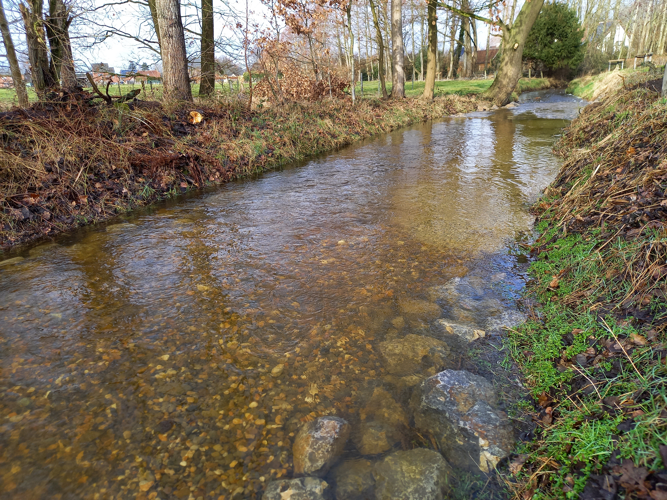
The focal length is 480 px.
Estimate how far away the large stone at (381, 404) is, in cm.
258.4
